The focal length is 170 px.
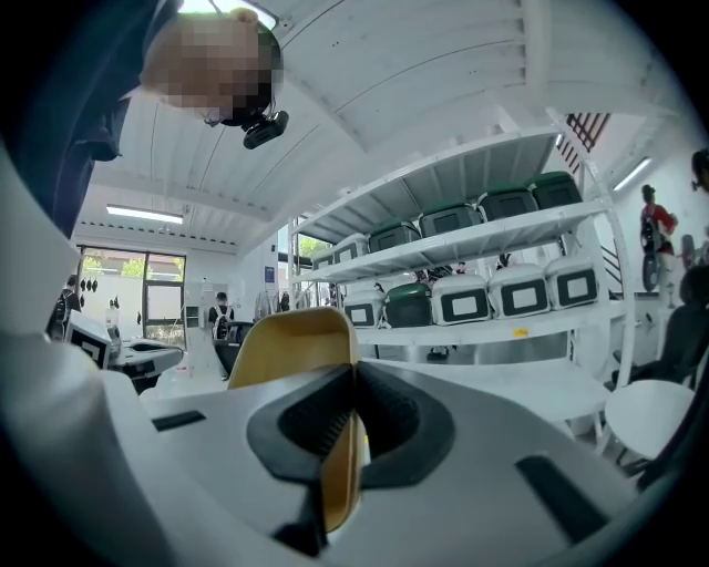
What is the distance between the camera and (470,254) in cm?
100.6

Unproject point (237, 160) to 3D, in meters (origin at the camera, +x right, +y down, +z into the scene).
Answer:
(-1.327, -1.361, 1.420)

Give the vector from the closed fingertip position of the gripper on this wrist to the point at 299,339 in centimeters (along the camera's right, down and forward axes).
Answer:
(-4.9, 0.7, 5.2)

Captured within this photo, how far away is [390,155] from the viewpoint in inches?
56.32

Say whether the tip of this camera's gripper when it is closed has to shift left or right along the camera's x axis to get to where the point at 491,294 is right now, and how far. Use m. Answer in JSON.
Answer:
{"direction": "right", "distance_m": 0.668}

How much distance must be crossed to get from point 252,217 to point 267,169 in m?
0.91

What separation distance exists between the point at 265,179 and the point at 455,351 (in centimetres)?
359.7

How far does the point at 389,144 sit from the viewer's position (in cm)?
140.2

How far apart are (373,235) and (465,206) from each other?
543 mm

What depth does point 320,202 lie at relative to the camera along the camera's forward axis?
210.2 centimetres

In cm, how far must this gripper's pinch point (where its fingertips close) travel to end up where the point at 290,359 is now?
7.7

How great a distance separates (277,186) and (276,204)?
0.44 m

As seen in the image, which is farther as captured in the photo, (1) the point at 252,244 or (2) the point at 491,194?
(1) the point at 252,244

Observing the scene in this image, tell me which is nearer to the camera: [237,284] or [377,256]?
[377,256]

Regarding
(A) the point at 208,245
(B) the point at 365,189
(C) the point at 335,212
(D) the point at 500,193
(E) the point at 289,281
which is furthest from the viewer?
(A) the point at 208,245

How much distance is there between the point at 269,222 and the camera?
2588mm

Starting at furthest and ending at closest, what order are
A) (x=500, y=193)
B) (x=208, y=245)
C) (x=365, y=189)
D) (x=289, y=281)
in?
(x=208, y=245)
(x=289, y=281)
(x=365, y=189)
(x=500, y=193)

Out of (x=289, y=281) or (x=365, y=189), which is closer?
(x=365, y=189)

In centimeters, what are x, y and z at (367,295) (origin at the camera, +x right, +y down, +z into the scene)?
(7.8, 9.6, 105.8)

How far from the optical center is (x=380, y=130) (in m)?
1.38

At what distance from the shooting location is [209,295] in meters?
2.83

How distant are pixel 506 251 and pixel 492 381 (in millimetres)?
844

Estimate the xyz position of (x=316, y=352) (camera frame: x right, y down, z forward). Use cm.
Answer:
(-3.7, 7.0, 15.1)

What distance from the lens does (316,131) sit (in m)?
1.33

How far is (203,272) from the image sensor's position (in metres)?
2.88

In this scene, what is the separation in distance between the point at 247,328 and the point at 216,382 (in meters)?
2.29

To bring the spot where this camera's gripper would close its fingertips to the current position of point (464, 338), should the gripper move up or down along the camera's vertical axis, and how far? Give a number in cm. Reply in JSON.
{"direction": "down", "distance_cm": 18.3}
